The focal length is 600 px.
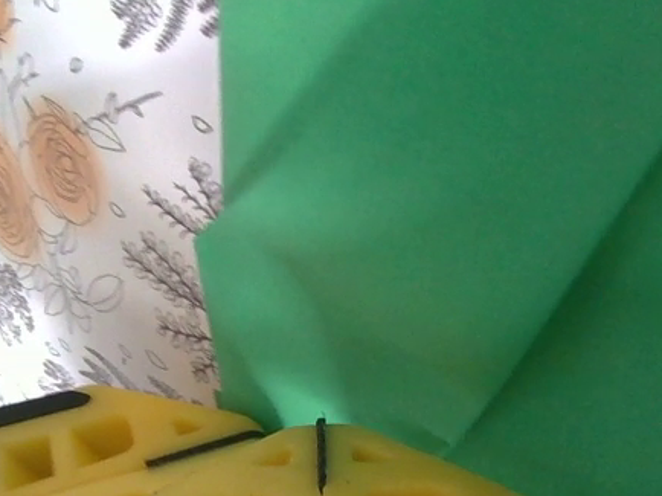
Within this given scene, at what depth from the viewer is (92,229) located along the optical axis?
0.438 ft

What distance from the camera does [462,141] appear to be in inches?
2.63

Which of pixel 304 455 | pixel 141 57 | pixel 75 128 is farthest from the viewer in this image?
pixel 75 128

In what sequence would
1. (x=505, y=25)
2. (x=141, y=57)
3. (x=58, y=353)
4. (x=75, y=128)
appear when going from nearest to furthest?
1. (x=505, y=25)
2. (x=141, y=57)
3. (x=75, y=128)
4. (x=58, y=353)

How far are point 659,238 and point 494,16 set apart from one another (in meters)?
0.027

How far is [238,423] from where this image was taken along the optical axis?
0.370 feet

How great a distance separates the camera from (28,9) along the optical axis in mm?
117

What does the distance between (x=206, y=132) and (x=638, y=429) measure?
0.242 ft

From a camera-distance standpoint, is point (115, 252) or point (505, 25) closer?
point (505, 25)

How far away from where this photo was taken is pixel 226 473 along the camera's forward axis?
0.244 ft

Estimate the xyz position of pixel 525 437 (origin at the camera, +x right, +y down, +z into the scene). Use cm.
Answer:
(2.5, 2.4, 7.8)

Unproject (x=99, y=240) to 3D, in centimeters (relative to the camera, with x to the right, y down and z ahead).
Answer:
(-5.2, -0.2, 13.3)

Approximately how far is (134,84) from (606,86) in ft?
0.259

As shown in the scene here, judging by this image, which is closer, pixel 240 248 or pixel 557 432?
pixel 557 432

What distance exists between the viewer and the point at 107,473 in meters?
0.101

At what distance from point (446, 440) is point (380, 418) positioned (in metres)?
0.011

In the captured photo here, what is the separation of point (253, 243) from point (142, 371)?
6.7 cm

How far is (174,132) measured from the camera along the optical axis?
0.336 feet

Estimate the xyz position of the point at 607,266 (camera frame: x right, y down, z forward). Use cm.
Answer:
(2.9, 0.2, 6.3)

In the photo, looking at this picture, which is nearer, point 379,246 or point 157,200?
point 379,246

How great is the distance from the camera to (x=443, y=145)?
0.225 ft

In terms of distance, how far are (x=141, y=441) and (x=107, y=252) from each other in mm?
46

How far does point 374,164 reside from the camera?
2.97 inches
